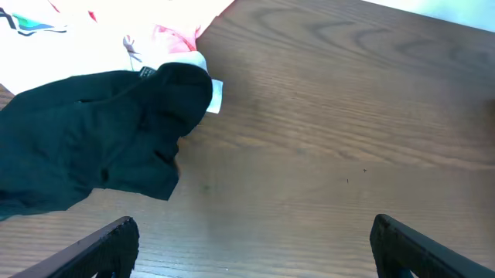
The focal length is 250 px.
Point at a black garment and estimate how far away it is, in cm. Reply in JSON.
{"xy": [93, 127], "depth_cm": 29.4}
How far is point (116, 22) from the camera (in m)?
0.355
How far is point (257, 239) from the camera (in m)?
0.354
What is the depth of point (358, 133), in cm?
43.8
